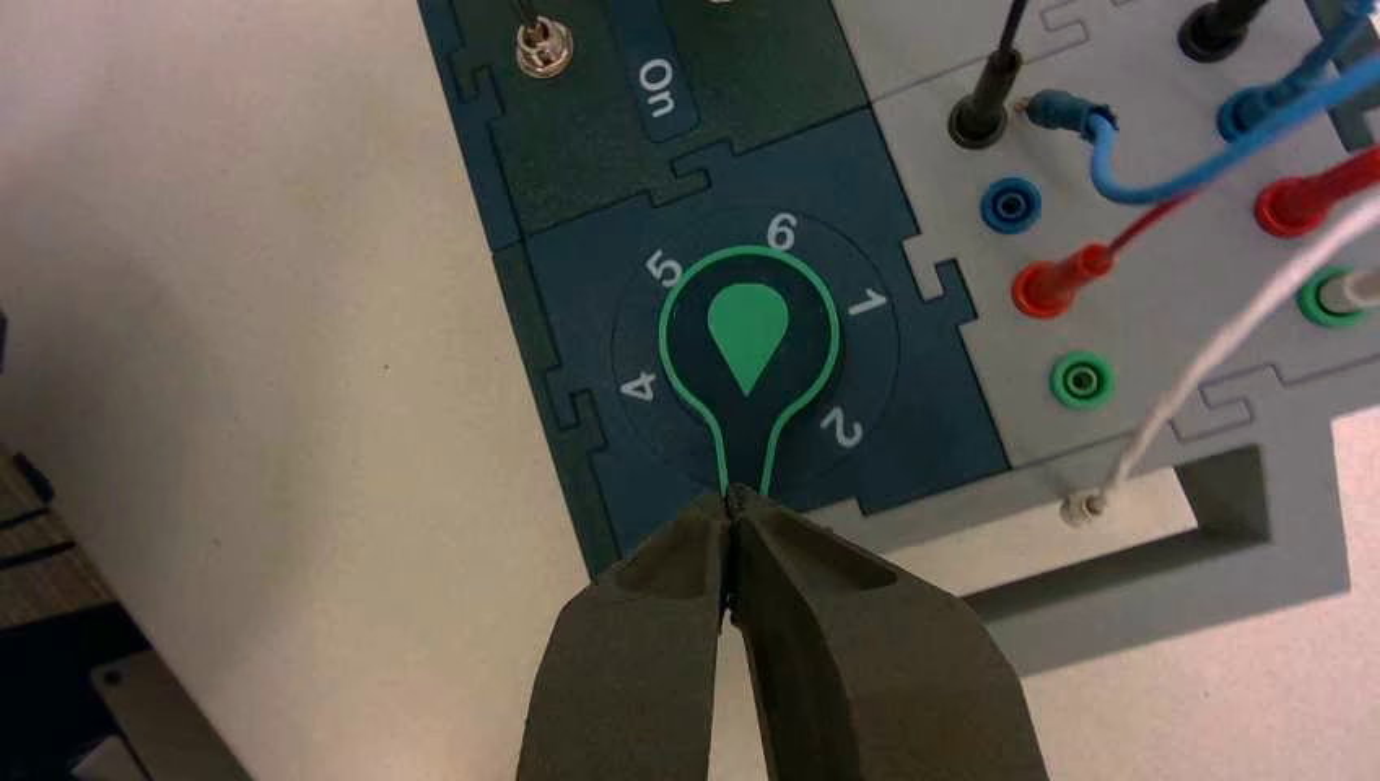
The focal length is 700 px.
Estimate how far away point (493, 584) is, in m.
0.279
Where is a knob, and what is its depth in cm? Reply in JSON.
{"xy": [749, 339], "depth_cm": 15.7}
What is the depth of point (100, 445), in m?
0.317
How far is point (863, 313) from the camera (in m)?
0.174
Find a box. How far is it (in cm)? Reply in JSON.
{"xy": [716, 153], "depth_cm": 18.3}
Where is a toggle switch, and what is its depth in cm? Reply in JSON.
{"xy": [545, 46], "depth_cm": 18.8}
